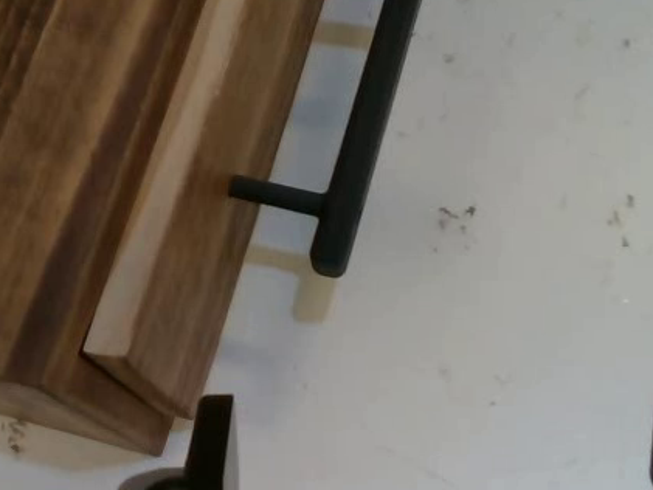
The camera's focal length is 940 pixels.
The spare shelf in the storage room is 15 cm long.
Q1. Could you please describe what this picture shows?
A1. A brown wooden object with a black bar handle rests on a pale, speckled surface, with part of a dark gripper visible at the bottom edge.

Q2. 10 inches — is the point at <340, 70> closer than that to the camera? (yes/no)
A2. no

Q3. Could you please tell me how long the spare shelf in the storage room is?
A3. The spare shelf is 15 cm long.

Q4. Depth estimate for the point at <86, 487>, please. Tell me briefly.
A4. Around 16.5 inches.

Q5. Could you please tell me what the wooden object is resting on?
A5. The wooden object is on a pale, speckled surface.

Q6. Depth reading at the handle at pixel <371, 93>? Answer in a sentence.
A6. I'd estimate 15.6 inches.

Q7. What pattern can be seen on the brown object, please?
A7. Streaky wood grain

